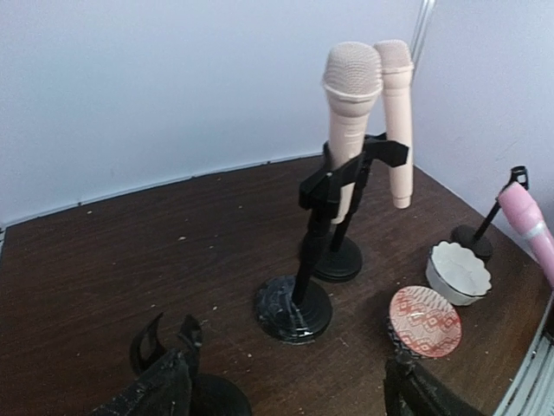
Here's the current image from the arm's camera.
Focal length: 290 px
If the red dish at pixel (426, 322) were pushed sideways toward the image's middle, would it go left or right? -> left
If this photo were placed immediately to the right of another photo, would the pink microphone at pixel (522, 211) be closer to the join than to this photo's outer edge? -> no
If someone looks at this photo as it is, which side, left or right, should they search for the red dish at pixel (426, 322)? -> right
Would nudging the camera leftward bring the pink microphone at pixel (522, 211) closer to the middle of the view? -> no
